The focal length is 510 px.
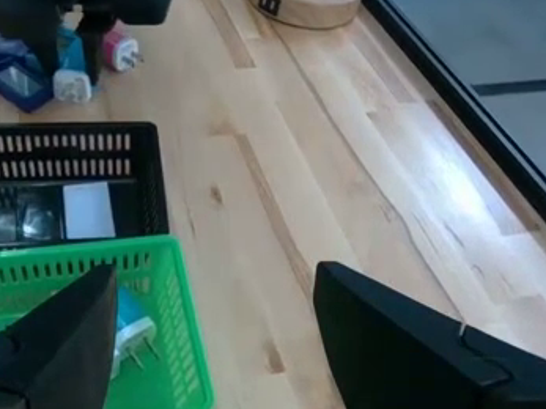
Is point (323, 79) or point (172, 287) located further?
point (323, 79)

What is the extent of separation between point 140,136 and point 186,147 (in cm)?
7.3

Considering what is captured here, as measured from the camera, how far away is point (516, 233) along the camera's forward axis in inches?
18.64

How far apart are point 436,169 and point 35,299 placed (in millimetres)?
371

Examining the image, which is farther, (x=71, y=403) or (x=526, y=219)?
(x=526, y=219)

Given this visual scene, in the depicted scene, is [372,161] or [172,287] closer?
[172,287]

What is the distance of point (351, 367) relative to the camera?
0.308 ft

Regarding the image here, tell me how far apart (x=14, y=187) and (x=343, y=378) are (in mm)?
358

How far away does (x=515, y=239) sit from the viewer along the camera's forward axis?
18.45 inches

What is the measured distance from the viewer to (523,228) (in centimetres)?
47.9

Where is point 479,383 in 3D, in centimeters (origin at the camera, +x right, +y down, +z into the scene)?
(2.4, 2.1, 6.5)

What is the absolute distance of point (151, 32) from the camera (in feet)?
1.833

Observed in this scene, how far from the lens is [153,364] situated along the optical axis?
1.041 ft

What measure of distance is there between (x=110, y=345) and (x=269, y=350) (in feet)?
0.882

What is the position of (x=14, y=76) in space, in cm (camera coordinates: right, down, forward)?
(-24.2, -12.2, 44.9)

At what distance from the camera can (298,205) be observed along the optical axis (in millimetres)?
440

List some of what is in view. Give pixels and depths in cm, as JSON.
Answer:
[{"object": "pink block", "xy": [123, 54], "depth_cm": 49.0}]

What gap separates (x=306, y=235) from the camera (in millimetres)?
420
